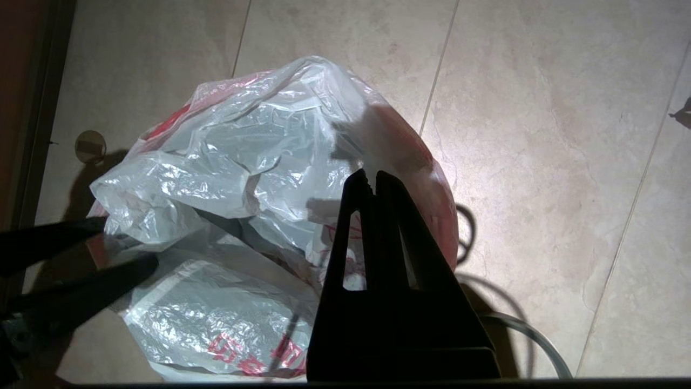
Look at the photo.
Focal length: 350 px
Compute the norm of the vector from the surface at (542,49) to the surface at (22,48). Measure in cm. Best guess: 78.3 cm.
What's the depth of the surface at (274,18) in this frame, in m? Roughly 0.533 m from the viewpoint.
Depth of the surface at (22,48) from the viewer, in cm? The camera is 54.4 cm from the surface at (22,48).
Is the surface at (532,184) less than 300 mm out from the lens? nope
